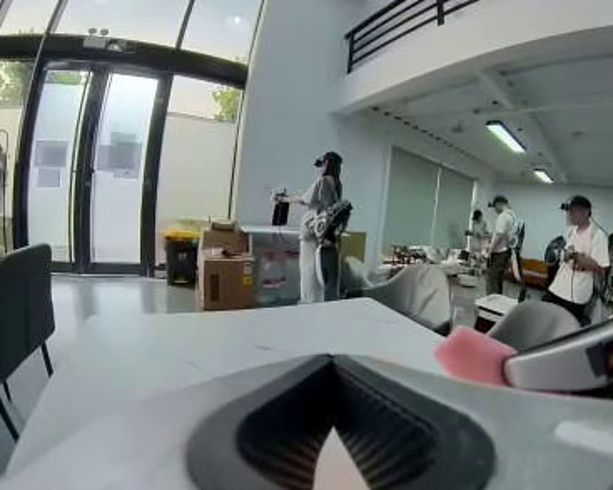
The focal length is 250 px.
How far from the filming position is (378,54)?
251.3cm

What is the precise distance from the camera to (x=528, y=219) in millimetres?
4071

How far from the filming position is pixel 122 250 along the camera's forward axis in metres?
2.520

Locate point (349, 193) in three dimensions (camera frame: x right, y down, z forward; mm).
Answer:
(587, -705, 3354)

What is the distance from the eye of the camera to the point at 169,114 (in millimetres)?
2459

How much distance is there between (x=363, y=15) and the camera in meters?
2.706

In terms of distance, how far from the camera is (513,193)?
4.318 metres

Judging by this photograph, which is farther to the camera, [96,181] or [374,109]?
[374,109]

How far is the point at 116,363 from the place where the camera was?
0.324m

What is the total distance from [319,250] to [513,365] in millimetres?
2056

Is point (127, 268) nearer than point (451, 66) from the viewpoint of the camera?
No

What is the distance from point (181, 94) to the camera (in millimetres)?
2464

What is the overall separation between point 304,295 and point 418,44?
257.9 centimetres

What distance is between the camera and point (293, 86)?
274.4 cm

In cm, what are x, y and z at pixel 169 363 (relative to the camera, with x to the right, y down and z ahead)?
(-21.3, 18.4, 35.4)

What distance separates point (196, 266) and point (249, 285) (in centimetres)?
74.0

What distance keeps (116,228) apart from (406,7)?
3.963 metres

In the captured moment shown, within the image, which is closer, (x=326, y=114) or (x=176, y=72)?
(x=176, y=72)

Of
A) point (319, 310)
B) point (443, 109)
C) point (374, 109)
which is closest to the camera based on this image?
point (319, 310)

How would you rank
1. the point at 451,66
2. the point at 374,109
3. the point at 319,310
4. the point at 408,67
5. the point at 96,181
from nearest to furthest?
1. the point at 319,310
2. the point at 451,66
3. the point at 408,67
4. the point at 96,181
5. the point at 374,109

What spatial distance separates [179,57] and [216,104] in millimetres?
692

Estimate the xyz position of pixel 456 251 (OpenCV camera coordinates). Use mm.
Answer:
(2950, 154, 4493)

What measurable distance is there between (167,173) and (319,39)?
2538 mm
